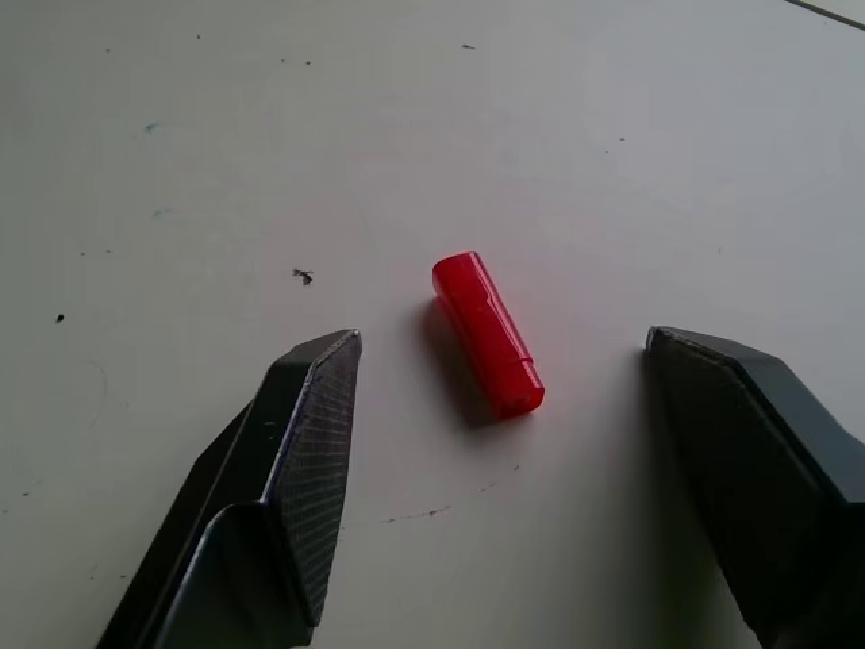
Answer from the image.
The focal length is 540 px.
Would you mind estimating how wide the tiny red plastic cylinder cap is? A rough figure will do.
1cm
what length is the tiny red plastic cylinder cap
A rough figure will do.
3cm
In this picture, how far from the camera is the tiny red plastic cylinder cap? A rough figure will do.
10cm
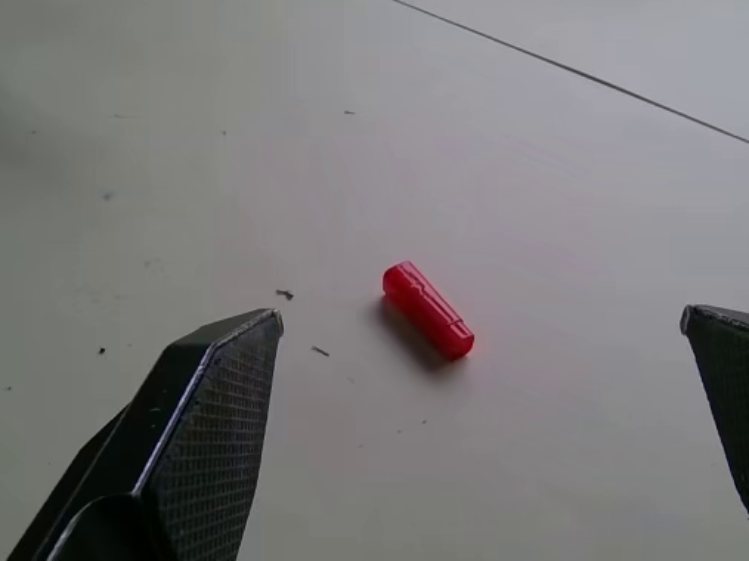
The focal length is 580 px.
what length is the cap
A rough figure will do.
3cm
In this picture, how far from the camera is the cap? A rough figure will do.
17cm
